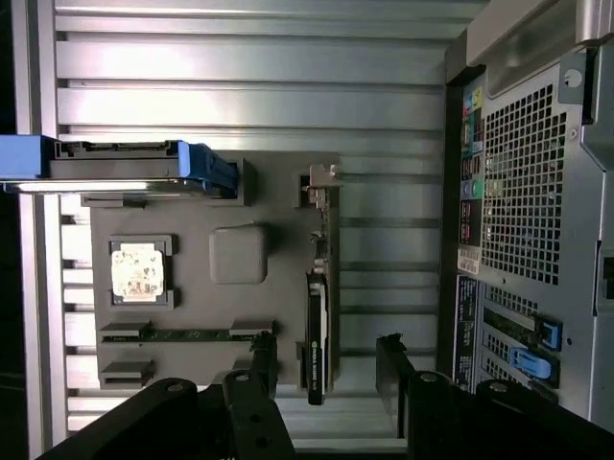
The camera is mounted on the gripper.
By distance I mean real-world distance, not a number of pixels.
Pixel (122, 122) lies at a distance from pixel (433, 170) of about 27.9 cm.
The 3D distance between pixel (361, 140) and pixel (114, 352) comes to 29.0 cm.
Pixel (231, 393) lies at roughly 9.5 cm from the camera.
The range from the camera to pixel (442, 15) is 32.7 cm.
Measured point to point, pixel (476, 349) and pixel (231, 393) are 29.5 cm apart.
